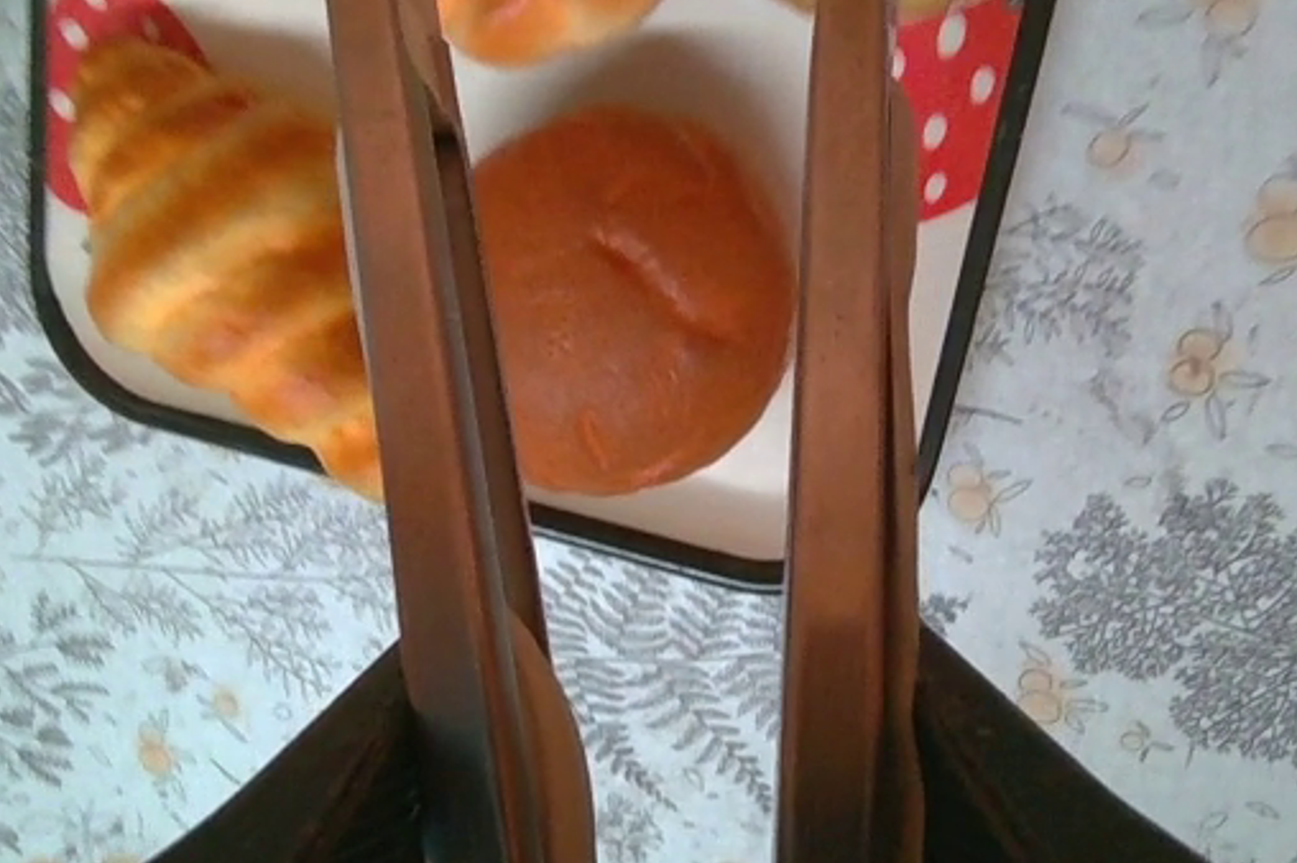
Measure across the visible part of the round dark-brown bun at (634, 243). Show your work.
Real size ≈ 8.7 cm
Edge pixels: (611, 105), (675, 479)
Size in pixels = √((675 - 611)² + (479 - 105)²) = 379 px
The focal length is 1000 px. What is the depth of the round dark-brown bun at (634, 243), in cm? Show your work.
Distance = focal length · real size / size in pixels = 1000 · 8.7 / 379 = 23.0 cm
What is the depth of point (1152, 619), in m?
0.25
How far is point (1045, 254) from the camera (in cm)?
23.8
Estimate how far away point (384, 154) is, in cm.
9.0
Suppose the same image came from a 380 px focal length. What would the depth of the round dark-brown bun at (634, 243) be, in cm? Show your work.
Distance = focal length · real size / size in pixels = 380 · 8.7 / 379 = 8.7 cm
